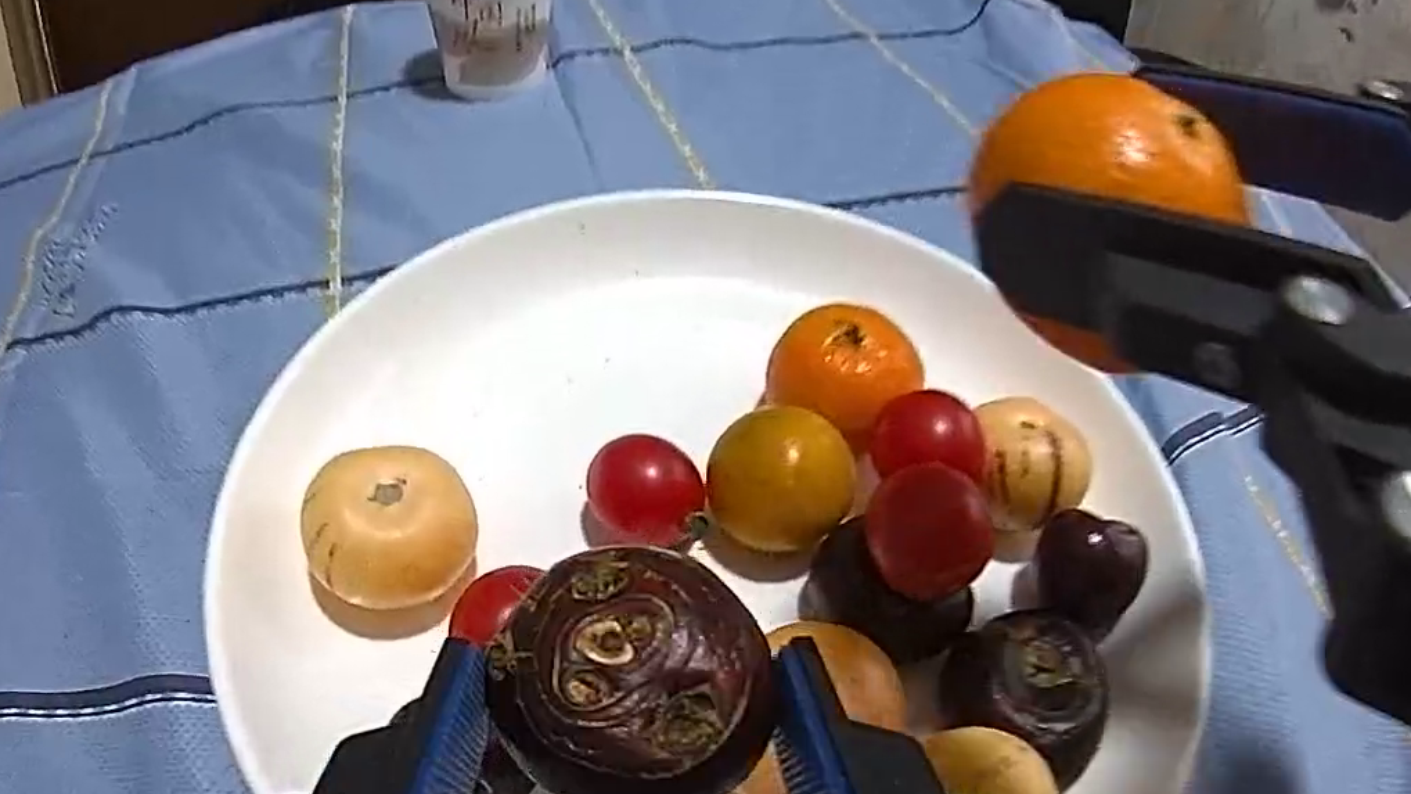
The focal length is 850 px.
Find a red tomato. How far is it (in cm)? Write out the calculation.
Position in the image: (927, 523)
Edge pixels: (906, 468), (952, 592)
Size in pixels = √((952 - 906)² + (592 - 468)²) = 132 px
True size ≈ 3.0 cm
Depth = focal length · true size / size in pixels = 850 · 3.0 / 132 = 19.3 cm
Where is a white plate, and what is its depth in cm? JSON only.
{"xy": [557, 330], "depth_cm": 26.8}
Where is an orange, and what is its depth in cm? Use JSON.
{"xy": [1095, 136], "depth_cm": 9.5}
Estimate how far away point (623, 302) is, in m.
0.276
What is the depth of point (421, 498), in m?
0.196
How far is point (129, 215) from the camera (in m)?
0.345
